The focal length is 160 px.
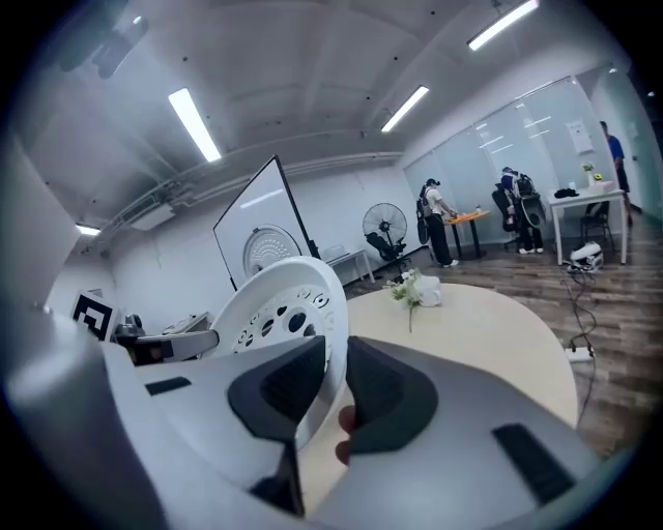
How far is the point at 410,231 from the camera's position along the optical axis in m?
3.99

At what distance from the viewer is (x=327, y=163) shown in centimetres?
299.0

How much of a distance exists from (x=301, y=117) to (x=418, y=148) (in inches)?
109.65

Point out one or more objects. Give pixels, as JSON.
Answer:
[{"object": "tray", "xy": [279, 310]}]

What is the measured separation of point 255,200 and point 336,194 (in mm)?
2785

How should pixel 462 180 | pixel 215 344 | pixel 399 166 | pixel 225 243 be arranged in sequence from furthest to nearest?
1. pixel 399 166
2. pixel 462 180
3. pixel 225 243
4. pixel 215 344

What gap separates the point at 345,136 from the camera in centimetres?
320.2

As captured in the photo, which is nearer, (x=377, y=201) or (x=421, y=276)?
(x=421, y=276)

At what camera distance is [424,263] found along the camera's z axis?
305.3 centimetres

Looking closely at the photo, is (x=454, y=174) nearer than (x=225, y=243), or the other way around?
(x=225, y=243)

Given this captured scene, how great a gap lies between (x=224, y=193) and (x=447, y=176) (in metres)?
4.86

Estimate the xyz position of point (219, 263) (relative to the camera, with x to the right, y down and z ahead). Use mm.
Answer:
(-2366, 42, 2704)

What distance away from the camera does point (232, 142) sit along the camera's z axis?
2285 millimetres

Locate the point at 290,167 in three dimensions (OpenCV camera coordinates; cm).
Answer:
(-88.0, -179.9, 264.6)

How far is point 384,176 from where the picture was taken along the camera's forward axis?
3.84 m

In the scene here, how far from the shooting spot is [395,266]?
3.58 m

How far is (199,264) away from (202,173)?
178.4cm

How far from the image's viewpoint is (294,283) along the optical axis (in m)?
0.20
